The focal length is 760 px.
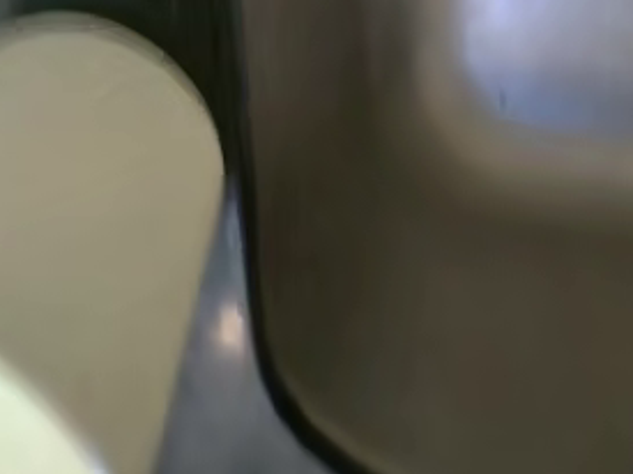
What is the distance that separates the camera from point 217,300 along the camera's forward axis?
0.627 feet

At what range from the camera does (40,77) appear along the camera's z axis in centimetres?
12.7

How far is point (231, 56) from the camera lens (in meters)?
0.152

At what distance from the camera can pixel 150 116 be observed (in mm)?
137

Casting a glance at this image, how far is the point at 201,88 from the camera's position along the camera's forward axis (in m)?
0.157

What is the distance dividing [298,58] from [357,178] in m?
0.030

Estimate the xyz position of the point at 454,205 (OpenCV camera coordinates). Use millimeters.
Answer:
(31, -7, 169)

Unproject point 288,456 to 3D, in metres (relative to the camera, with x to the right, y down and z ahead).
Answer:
(-0.008, 0.066, 0.227)

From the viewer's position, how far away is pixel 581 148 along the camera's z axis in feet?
0.508

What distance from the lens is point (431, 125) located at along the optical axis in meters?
0.158

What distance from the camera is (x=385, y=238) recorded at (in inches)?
6.83

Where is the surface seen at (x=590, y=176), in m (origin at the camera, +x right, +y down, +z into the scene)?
(0.058, -0.013, 0.160)

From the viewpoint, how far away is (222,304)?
191 millimetres
